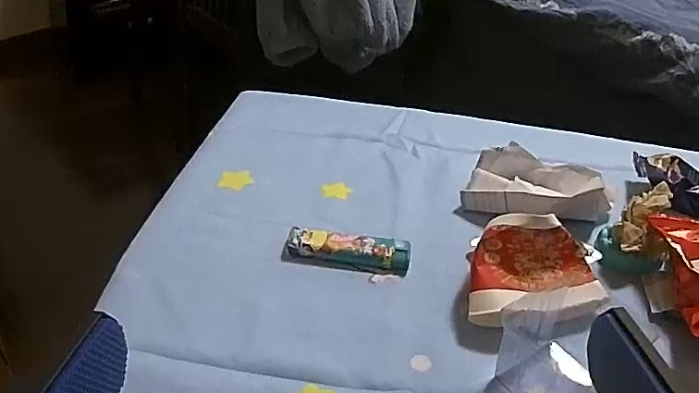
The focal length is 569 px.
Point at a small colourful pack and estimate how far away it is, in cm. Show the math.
Location: (349, 247)
Edges: (286, 243), (410, 259)
Size in pixels = √((410 - 286)² + (259 - 243)²) = 125 px
Real size ≈ 8.1 cm
Depth = focal length · real size / size in pixels = 569 · 8.1 / 125 = 36.9 cm
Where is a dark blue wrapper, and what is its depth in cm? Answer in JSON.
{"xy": [690, 184], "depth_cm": 43.1}
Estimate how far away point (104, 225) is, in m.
1.21
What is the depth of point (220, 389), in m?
0.27
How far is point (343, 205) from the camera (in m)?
0.42
